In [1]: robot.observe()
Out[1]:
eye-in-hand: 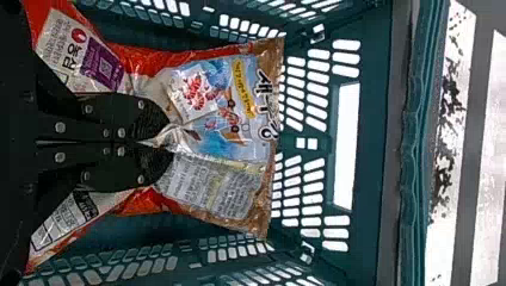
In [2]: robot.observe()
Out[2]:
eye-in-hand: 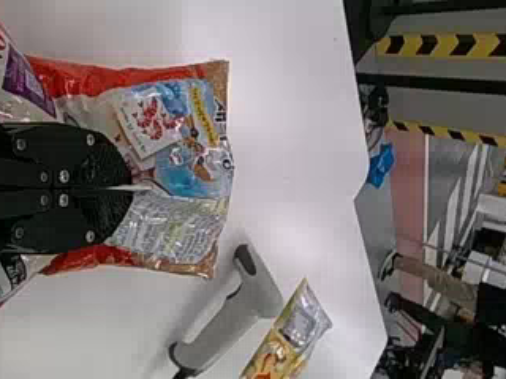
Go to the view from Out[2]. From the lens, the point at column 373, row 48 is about 2.23 m away.
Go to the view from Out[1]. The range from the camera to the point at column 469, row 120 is 1.97 m.
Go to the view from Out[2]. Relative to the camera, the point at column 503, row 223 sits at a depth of 8.42 m.
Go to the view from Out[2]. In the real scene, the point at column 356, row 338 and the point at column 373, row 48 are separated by 1.87 m, point to point.
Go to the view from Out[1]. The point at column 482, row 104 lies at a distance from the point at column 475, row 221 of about 0.95 m.
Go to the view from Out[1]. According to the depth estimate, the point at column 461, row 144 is 1.93 m from the camera.
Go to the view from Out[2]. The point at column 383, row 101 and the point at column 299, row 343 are 2.15 m apart.
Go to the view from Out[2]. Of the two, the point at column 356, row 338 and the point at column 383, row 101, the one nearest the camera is the point at column 356, row 338.
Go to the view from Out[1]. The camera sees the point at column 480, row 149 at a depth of 2.07 m.
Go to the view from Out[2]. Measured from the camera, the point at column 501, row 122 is 2.11 m away.
